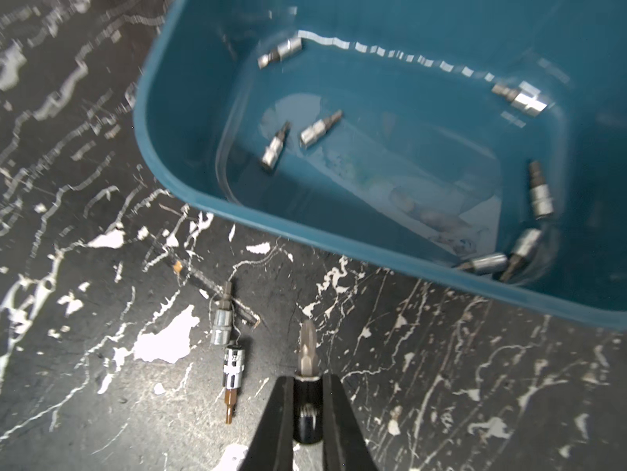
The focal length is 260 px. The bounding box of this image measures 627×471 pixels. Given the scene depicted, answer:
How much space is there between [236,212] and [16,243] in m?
0.181

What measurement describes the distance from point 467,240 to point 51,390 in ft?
0.874

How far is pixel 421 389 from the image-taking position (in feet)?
0.501

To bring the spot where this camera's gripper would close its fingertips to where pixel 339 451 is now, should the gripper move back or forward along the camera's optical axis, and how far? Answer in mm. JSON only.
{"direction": "back", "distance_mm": 33}

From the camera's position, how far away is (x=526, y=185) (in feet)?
0.562

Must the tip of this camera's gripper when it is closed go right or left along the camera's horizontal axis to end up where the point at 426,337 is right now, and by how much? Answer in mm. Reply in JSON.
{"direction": "right", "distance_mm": 69}

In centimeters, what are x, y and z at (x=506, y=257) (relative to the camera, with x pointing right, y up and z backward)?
(11.4, -1.2, -15.9)

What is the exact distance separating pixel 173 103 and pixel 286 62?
9.8cm

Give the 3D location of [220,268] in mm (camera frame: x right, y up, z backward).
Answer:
(-60, -20, -167)

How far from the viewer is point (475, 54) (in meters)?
0.183

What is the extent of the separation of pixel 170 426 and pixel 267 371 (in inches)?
2.42

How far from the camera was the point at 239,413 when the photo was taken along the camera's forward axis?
0.491 ft

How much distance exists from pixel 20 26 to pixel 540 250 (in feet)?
1.350

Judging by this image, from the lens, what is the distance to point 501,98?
7.37 inches

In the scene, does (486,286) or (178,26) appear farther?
(178,26)

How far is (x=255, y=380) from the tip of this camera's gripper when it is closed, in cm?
7.3

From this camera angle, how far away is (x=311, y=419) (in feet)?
0.268

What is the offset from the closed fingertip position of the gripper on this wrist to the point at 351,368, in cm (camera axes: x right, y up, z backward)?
(2.3, -2.1, -6.0)

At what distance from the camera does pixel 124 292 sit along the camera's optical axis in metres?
0.164

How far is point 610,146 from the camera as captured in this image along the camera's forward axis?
14.8cm

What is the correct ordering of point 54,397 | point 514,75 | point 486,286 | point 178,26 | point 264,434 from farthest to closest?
point 514,75
point 54,397
point 178,26
point 486,286
point 264,434

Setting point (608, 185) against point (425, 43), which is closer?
point (608, 185)

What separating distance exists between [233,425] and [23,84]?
0.278 meters

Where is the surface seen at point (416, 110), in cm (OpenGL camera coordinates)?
(7.2, 8.2, -18.8)

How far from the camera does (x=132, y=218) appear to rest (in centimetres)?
17.4

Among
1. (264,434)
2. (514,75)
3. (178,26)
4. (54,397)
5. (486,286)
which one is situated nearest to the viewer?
(264,434)

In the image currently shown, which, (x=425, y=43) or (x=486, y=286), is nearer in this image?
(x=486, y=286)
